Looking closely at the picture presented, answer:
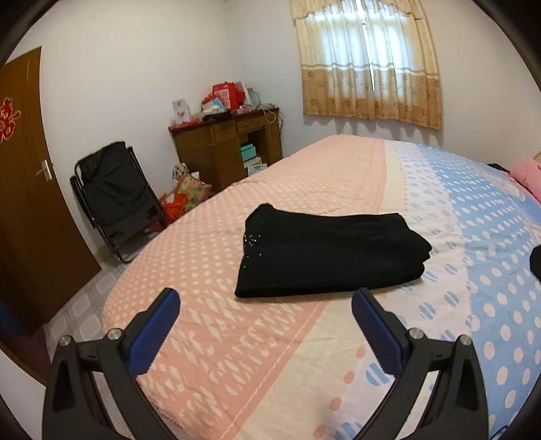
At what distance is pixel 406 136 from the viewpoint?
5.081 feet

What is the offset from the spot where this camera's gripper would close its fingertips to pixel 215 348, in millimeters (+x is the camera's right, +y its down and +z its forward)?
(-51, 89, 62)

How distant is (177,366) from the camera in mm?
173

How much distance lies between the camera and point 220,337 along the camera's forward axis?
20.4cm

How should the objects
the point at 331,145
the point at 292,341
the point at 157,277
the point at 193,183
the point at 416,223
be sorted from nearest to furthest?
the point at 292,341 → the point at 157,277 → the point at 416,223 → the point at 331,145 → the point at 193,183

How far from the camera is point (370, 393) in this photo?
129mm

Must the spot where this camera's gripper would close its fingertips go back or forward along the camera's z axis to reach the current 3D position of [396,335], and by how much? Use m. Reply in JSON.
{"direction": "back", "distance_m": 0.068}

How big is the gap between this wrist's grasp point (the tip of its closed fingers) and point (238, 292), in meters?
0.126

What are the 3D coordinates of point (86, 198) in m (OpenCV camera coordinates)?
(-1.252, -0.238, 1.056)

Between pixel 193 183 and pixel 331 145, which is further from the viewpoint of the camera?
pixel 193 183

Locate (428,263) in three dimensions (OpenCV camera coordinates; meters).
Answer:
(0.263, 0.050, 0.253)

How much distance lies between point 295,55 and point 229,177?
5.274 ft

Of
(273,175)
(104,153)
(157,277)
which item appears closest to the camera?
(157,277)

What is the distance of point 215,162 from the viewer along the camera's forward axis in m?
1.627

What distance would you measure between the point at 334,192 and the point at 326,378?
415mm

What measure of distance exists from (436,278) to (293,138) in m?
2.330

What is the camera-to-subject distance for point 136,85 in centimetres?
121.4

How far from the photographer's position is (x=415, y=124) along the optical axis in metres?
1.427

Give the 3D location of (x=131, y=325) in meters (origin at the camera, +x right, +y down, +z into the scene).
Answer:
(-0.056, 0.040, 0.069)

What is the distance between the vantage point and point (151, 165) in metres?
1.615

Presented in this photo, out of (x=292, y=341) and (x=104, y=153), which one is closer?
(x=292, y=341)

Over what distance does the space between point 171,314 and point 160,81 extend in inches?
83.81

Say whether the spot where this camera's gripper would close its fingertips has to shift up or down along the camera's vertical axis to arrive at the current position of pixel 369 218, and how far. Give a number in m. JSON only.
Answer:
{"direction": "up", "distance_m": 0.058}

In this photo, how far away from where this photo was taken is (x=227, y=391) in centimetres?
15.1

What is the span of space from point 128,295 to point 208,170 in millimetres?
1590

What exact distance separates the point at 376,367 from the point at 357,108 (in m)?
2.173

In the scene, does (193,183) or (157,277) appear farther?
(193,183)
